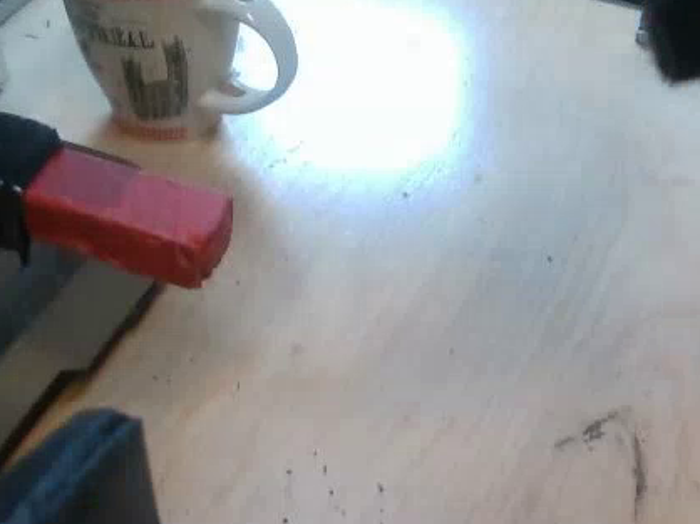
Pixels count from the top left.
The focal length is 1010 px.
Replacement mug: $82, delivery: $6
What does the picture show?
A pale, marked wooden surface with a bright glare, a printed white mug at the top left, and a red block-shaped object with a black part at the left.

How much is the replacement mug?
$82

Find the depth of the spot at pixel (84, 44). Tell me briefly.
0.454 meters.

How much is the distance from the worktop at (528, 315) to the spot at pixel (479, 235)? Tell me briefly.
0.051 meters or so.

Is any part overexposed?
Yes, a bright glare patch near the top

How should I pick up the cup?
By its handle, keeping it upright

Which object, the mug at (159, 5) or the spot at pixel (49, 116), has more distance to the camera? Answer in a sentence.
That would be the spot at pixel (49, 116).

